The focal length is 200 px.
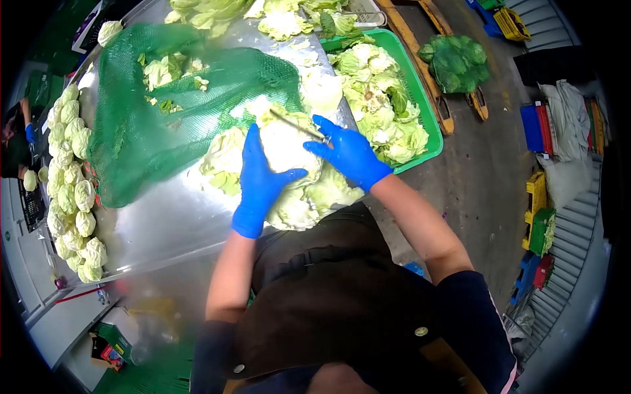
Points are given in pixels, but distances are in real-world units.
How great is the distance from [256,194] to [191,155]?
0.255 metres

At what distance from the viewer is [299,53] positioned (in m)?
0.446

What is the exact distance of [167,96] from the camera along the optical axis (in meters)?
0.431

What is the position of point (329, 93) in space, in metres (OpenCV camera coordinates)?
(0.051, -0.242, 0.454)

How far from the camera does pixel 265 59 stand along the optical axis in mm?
373

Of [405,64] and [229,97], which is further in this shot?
[405,64]

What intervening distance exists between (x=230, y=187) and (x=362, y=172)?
10.96 inches

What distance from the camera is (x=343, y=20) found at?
22.98 inches

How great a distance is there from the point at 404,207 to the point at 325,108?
0.305 meters

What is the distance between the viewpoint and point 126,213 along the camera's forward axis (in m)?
0.488

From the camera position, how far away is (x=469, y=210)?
137.5 centimetres

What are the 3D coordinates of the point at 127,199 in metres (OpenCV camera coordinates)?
(-0.607, 0.025, 0.477)

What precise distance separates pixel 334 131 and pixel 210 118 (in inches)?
13.41

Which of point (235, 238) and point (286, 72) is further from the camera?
point (286, 72)

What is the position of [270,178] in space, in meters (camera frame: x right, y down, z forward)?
(-0.065, -0.024, 0.340)

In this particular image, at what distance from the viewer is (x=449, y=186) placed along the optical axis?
1.286m

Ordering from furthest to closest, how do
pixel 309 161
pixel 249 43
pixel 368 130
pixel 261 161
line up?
pixel 368 130
pixel 249 43
pixel 309 161
pixel 261 161

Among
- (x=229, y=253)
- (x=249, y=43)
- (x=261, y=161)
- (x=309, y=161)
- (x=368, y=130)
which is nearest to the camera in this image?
(x=229, y=253)

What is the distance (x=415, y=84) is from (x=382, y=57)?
182 millimetres

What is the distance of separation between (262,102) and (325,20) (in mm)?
473

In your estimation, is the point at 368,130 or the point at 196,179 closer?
the point at 196,179

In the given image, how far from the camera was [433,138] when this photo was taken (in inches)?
27.94

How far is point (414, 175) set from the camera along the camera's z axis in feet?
4.409
